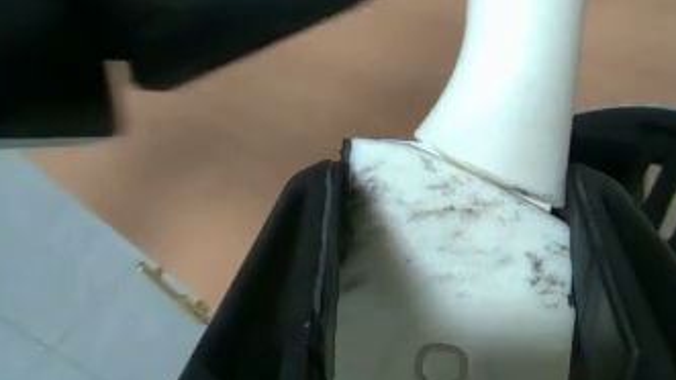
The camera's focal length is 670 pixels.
How far does the point at (534, 72) lie from the point of view of this shot (mm)? Just the number.
Answer: 129
Work out whether the point at (546, 254) or the point at (1, 205) is the more distant one.
Answer: point at (1, 205)
The point at (540, 19) further away than the point at (672, 201)? Return a boolean.
Answer: False
From the point at (440, 240), how far is the point at (672, 201) (mm)? Just the number.
Answer: 180
